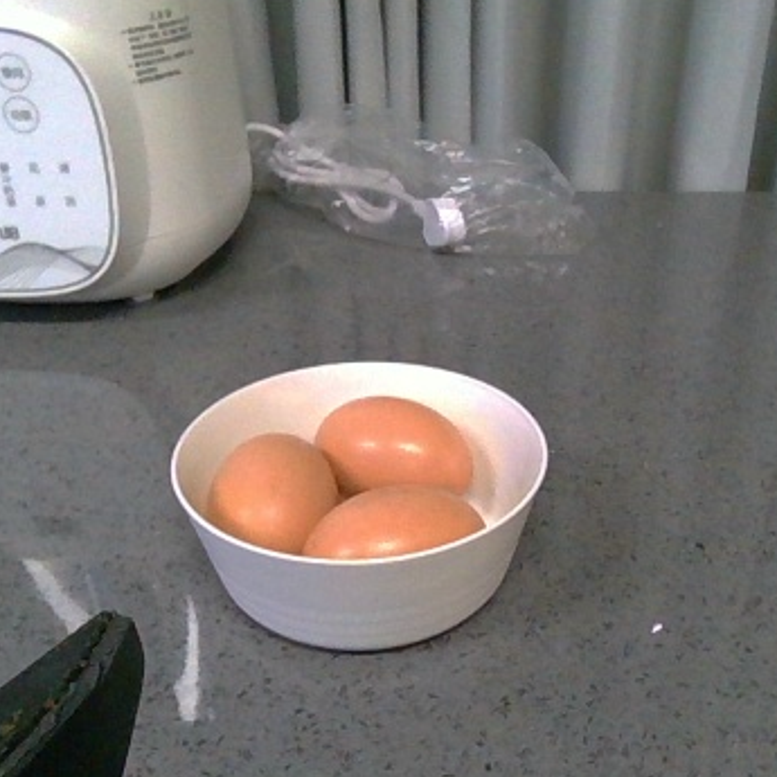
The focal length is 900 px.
**Question:** How far forward is the white bowl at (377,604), measured from the fingertips along where the gripper points?
**Answer:** 4.7 inches more.

**Question:** Give the horizontal offset in the image from the fingertips to the white bowl.
**Answer:** Best guess: 0.8 inches left.

